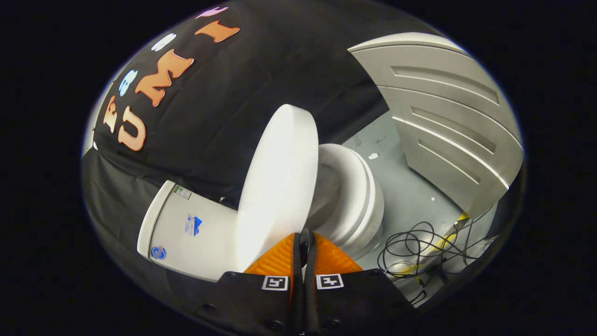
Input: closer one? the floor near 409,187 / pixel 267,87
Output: floor near 409,187
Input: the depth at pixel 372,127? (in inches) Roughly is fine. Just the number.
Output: 40
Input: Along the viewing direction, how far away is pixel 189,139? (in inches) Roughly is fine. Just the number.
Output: 32
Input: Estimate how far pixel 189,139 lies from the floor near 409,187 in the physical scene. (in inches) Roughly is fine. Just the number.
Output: 53
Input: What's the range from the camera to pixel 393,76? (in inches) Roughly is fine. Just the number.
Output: 8
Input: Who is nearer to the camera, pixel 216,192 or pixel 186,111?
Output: pixel 186,111
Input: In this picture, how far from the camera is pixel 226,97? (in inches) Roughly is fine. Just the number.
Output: 30
